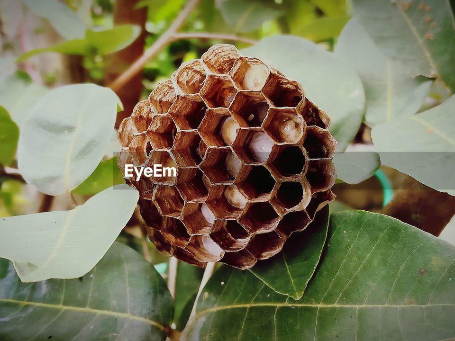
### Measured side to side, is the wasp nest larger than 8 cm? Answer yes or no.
No

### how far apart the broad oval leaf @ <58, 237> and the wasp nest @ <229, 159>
3.1 cm

